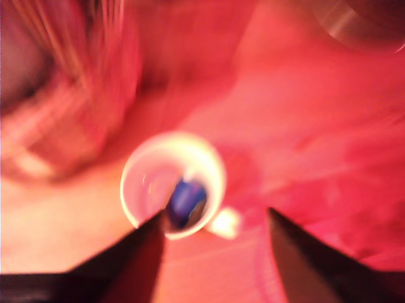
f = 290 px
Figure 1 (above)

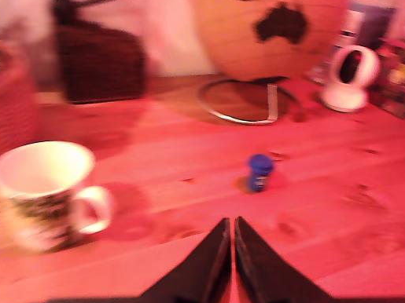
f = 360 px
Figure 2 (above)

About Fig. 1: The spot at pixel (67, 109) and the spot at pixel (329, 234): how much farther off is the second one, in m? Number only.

0.099

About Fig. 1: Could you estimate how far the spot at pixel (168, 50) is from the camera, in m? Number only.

0.346

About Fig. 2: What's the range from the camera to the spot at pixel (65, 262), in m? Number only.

0.343

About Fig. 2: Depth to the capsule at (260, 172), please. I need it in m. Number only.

0.428

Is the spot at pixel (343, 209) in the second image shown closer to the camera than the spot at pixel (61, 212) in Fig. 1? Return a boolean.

false

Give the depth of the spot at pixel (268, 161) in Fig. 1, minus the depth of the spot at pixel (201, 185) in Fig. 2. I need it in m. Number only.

-0.135

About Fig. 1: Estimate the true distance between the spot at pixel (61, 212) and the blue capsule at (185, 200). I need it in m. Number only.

0.128

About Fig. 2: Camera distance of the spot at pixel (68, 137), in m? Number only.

0.513

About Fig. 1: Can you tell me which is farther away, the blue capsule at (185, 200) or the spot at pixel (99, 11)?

blue capsule at (185, 200)

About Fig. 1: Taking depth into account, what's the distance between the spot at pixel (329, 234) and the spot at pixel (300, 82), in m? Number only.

0.177

